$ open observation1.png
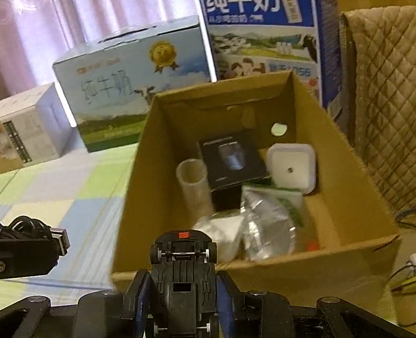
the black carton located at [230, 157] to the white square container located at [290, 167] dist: 8.5 centimeters
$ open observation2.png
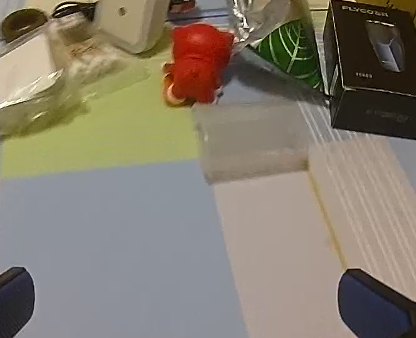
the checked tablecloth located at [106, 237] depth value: 28.7 centimeters
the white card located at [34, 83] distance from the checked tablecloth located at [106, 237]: 12.8 centimeters
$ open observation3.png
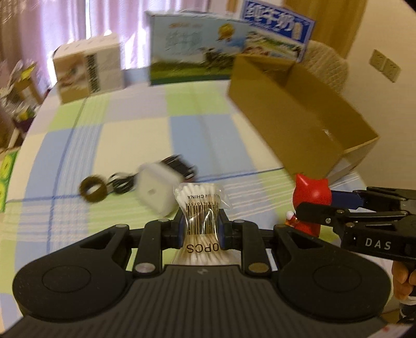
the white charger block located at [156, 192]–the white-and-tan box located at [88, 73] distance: 36.0 centimeters
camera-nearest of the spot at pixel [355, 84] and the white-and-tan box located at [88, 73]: The white-and-tan box located at [88, 73]
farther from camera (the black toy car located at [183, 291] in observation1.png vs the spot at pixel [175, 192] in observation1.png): The spot at pixel [175, 192] in observation1.png
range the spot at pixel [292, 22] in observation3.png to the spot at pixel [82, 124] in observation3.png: 63.7 centimeters
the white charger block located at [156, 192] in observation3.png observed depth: 25.5 centimeters
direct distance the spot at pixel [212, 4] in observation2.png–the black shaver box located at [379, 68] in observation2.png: 19.5 centimeters
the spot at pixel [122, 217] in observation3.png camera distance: 26.1 centimeters
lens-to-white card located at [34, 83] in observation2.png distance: 32.3 centimeters
